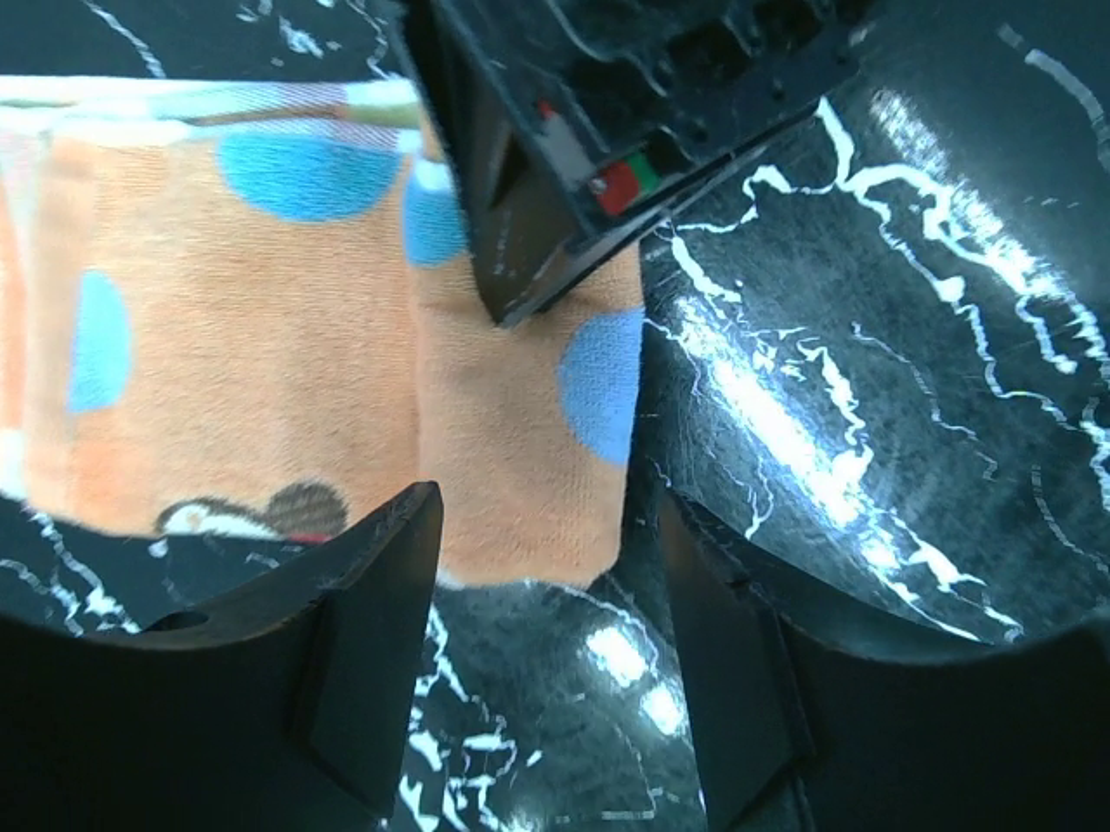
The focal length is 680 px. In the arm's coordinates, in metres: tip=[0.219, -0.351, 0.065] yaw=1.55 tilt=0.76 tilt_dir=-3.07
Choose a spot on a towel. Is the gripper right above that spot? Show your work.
Towel: pixel (252, 345)
Spot straight below the gripper: (562, 477)
Error right in the picture: about -0.090 m
Error up in the picture: about 0.035 m
Picture right, in the arm's axes = (cos(yaw), sin(yaw)) = (cos(1.55), sin(1.55)) = (0.021, 1.000)
Picture up, in the arm's axes = (-sin(yaw), cos(yaw)) = (-1.000, 0.021)
Move = error right * picture right + error up * picture up = -0.090 * (0.021, 1.000) + 0.035 * (-1.000, 0.021) = (-0.037, -0.089) m
Goal = tip + move = (0.219, -0.351) + (-0.037, -0.089) = (0.182, -0.440) m
Distance to move = sqrt((-0.037)^2 + (-0.089)^2) = 0.096 m
Lined up (within 0.02 m)? 0.096 >= 0.02, so no
